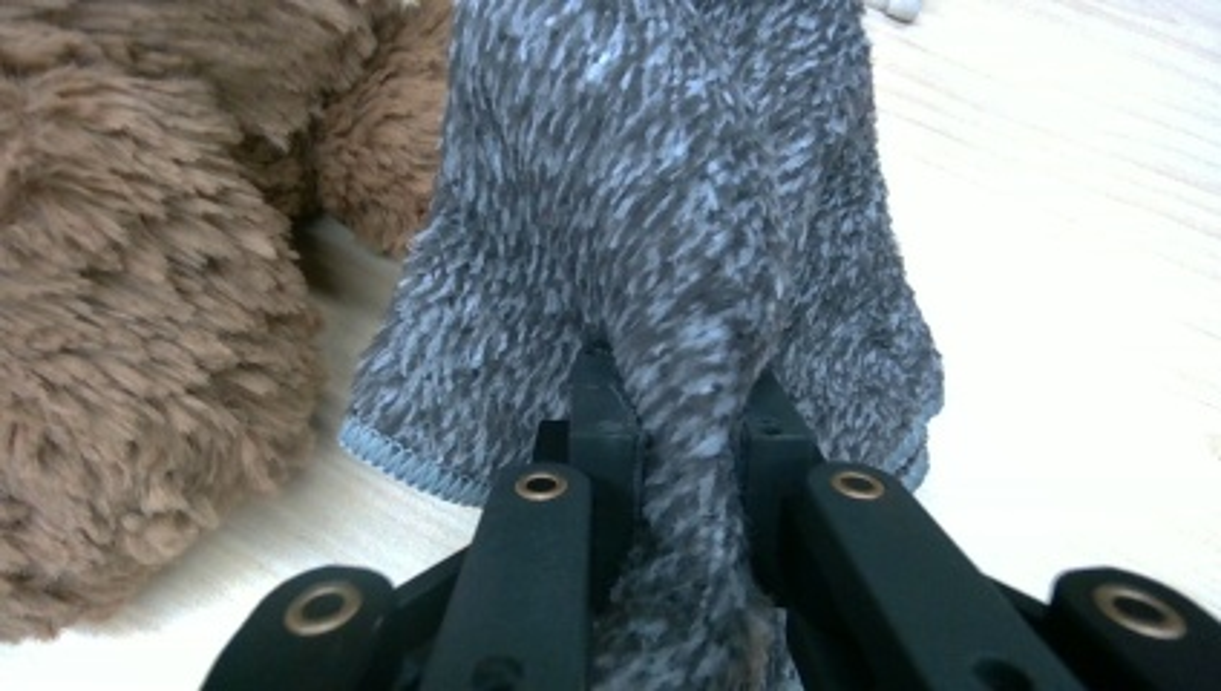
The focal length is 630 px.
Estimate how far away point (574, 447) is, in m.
0.077
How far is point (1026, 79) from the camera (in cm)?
22.6
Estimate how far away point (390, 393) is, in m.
0.105
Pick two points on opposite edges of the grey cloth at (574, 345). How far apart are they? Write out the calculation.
Physical span ≈ 11.5 cm
Endpoints: (372, 345), (934, 345)
Span in the image = 934 − 372 = 562 px
